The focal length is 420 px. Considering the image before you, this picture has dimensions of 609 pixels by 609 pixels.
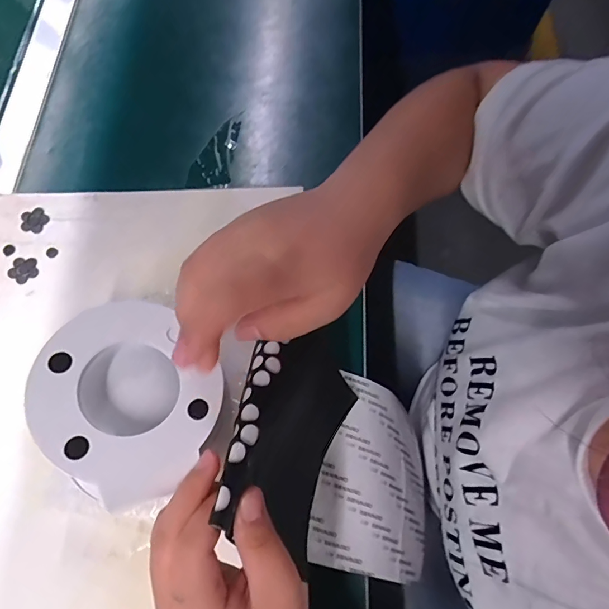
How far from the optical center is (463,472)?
0.280 m

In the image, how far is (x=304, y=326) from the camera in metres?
0.212

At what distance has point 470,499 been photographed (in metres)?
0.273

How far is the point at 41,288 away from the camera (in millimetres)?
385

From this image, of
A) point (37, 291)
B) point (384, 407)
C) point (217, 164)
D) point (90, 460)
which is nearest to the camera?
point (90, 460)

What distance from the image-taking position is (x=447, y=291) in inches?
22.46

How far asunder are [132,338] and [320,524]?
18.2 cm

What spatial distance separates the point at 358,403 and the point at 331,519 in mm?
86

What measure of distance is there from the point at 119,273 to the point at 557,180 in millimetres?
346

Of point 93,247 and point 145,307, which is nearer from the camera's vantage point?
point 145,307

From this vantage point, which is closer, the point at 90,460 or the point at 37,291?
the point at 90,460

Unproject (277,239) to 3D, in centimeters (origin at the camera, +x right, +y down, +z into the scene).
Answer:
(-1.3, -3.0, 19.4)

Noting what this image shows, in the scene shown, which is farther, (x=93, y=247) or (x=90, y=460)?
(x=93, y=247)

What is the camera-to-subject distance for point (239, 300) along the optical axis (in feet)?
0.573

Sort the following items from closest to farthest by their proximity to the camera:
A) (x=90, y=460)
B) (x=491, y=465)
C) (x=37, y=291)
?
1. (x=90, y=460)
2. (x=491, y=465)
3. (x=37, y=291)

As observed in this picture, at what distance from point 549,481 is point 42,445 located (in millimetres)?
264

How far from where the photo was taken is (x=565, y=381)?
23.1cm

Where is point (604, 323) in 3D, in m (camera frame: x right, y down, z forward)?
(0.155, 0.010, 0.215)

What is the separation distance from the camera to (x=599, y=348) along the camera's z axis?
0.706 ft

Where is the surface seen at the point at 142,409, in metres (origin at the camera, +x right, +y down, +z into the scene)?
(-0.088, 0.057, 0.226)

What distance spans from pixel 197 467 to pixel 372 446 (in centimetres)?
16.3

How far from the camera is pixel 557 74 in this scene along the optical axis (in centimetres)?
26.0

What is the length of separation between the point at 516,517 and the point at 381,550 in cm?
10.7
